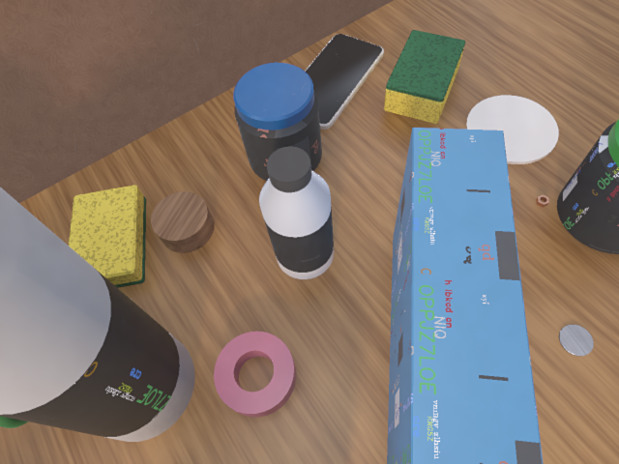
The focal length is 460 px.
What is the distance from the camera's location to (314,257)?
38.2 cm

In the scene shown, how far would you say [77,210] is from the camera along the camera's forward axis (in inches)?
17.35

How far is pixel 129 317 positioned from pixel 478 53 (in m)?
0.485

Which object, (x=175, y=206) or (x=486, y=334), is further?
(x=175, y=206)

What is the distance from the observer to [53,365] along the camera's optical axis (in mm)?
210

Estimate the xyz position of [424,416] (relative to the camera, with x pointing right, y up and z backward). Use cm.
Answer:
(5.3, -8.6, -21.3)

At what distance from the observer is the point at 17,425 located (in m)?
0.333

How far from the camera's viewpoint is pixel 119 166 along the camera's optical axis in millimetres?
497

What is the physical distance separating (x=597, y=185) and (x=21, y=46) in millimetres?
684

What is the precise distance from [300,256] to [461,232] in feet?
0.494

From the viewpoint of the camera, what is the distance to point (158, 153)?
50.2 centimetres

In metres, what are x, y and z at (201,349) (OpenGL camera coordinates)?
(-0.092, -0.101, -0.391)

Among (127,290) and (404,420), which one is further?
(127,290)

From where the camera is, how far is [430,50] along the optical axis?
0.494 meters

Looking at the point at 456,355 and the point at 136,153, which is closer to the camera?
the point at 456,355

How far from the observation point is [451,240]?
0.840 ft

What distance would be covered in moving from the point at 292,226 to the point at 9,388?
0.193 m
